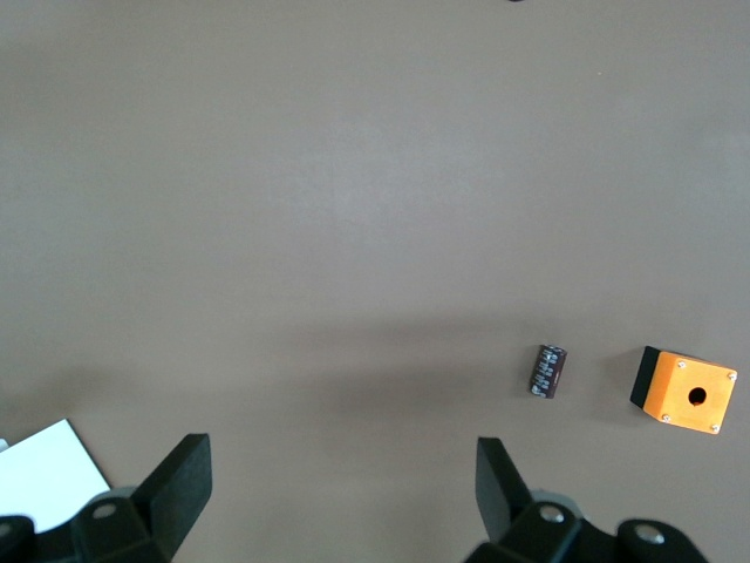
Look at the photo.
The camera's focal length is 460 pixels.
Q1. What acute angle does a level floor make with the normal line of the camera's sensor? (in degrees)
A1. 84°.

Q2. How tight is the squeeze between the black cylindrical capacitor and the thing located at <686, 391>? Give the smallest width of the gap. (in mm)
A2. 102 mm.

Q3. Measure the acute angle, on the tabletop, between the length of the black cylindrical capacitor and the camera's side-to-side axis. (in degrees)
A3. 76°.

